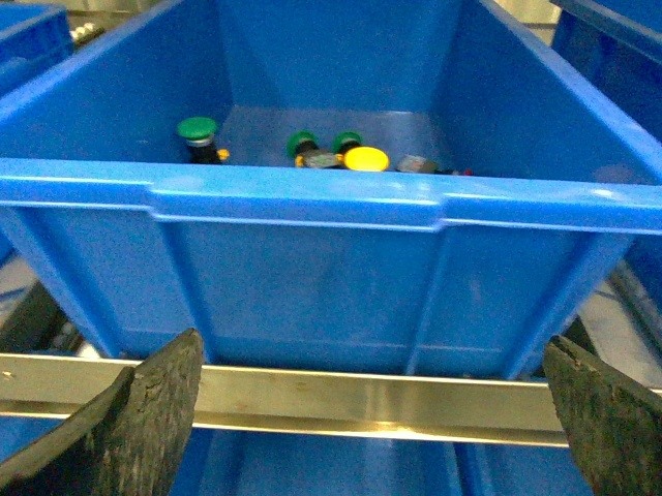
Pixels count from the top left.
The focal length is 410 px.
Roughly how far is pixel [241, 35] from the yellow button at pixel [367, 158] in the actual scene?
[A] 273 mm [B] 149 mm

A

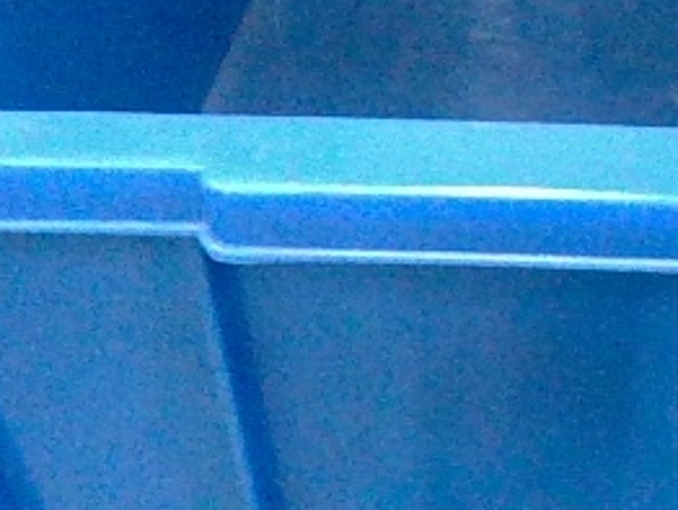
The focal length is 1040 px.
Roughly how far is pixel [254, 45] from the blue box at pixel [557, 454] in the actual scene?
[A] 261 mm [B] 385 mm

B

